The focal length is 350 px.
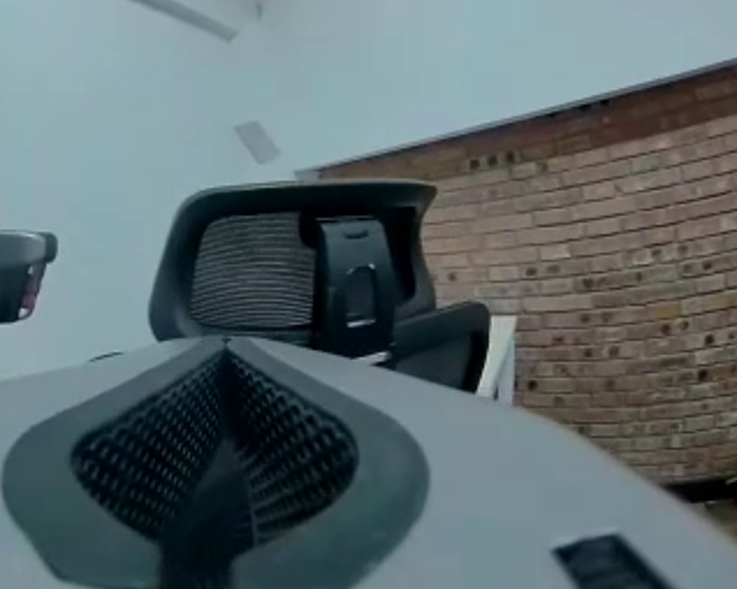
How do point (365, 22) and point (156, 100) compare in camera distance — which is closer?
point (156, 100)

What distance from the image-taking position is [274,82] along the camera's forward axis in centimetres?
147.5

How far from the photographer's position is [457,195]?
139.5cm

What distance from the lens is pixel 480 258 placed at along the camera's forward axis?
1.410 meters

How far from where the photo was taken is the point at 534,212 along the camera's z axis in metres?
1.292

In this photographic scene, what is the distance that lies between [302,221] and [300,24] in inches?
62.73

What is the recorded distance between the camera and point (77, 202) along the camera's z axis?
80.6 centimetres

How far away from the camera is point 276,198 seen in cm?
31.4

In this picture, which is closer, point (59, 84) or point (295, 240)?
point (295, 240)

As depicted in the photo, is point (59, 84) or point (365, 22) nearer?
point (59, 84)

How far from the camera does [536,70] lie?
1.093m

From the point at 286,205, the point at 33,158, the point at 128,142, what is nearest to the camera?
the point at 286,205

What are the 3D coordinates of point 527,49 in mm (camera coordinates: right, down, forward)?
(627, -785, 1081)

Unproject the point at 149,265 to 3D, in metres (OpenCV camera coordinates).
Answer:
(-0.747, -0.063, 1.075)

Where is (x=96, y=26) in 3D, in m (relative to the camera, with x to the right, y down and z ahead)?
(-0.893, -0.891, 0.708)

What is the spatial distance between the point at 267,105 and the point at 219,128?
0.360 m

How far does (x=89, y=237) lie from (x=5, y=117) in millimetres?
468

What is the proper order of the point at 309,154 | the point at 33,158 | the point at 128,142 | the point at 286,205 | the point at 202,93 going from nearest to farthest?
the point at 286,205 → the point at 33,158 → the point at 128,142 → the point at 202,93 → the point at 309,154

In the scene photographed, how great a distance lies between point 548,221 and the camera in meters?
1.280

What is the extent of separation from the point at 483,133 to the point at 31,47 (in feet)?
5.386

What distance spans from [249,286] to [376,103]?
1257 mm

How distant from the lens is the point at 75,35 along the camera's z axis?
2.143 feet

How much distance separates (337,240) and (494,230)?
1.184 meters
